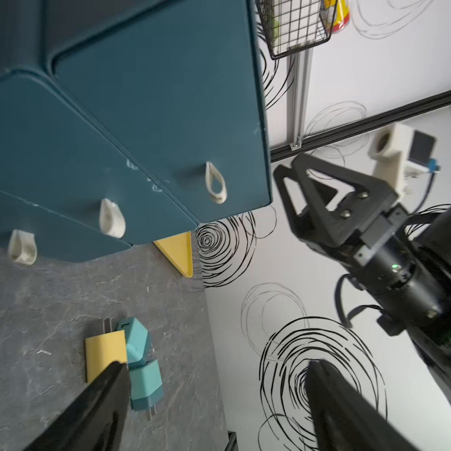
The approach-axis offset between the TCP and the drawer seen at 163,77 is 49 mm.
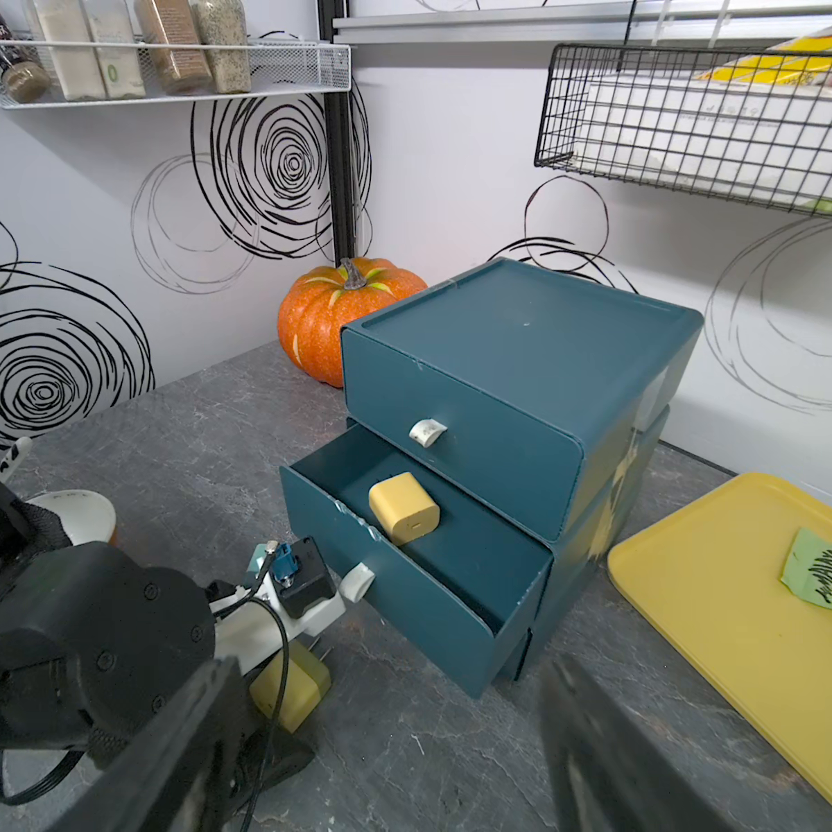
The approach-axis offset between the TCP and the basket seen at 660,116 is 354 mm.
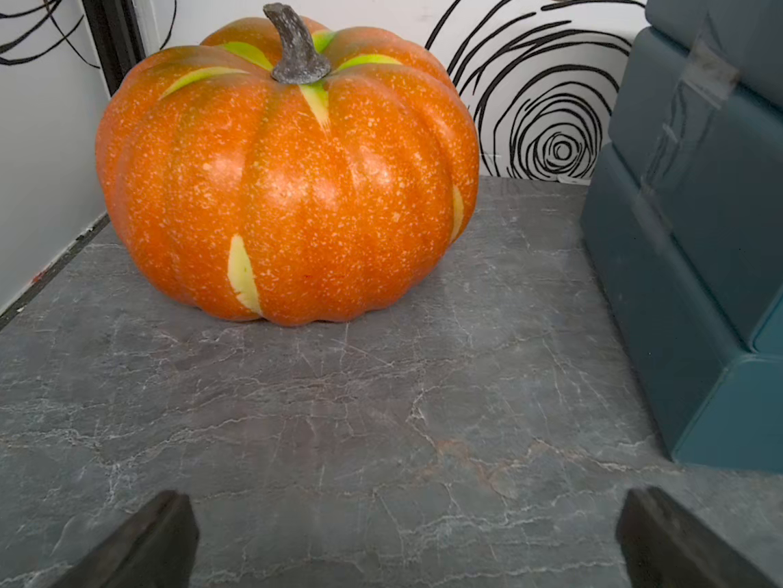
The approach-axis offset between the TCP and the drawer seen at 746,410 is 88 mm.
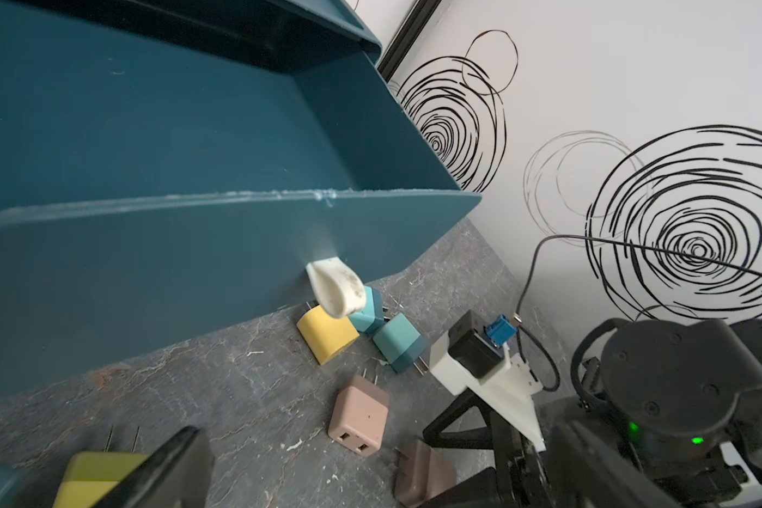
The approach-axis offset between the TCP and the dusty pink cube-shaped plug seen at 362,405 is 146 mm.
